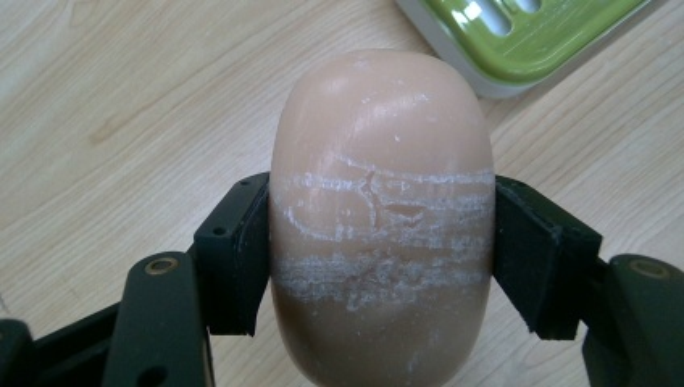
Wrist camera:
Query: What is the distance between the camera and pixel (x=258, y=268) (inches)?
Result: Around 3.2 inches.
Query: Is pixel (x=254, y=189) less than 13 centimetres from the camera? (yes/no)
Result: Yes.
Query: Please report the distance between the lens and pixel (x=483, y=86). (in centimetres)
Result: Around 14.2 centimetres.
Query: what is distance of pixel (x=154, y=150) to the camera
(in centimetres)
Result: Around 17.5 centimetres.
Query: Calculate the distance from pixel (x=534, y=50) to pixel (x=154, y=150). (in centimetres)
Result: Around 17.6 centimetres.
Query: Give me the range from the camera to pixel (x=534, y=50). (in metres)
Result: Around 0.130 metres.
